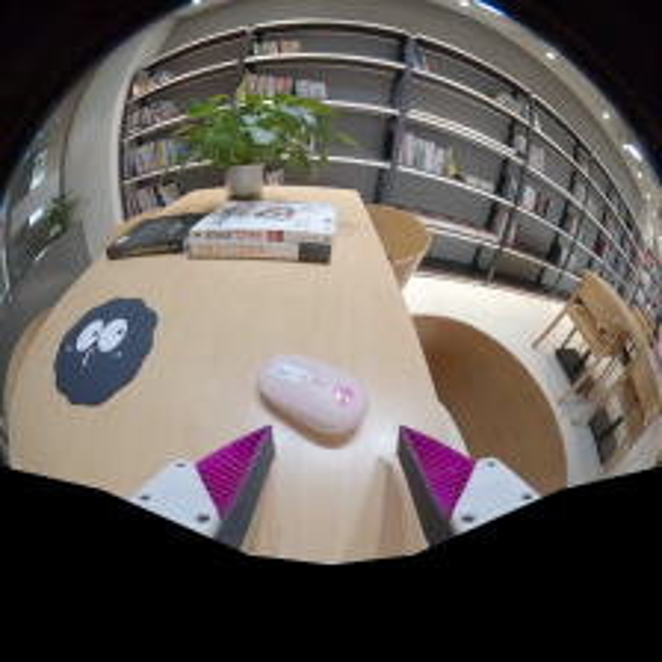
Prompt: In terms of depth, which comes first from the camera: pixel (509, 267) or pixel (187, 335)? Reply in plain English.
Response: I'd say pixel (187, 335).

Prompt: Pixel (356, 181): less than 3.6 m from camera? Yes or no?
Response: yes

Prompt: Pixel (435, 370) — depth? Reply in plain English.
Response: Roughly 0.436 m from the viewpoint.

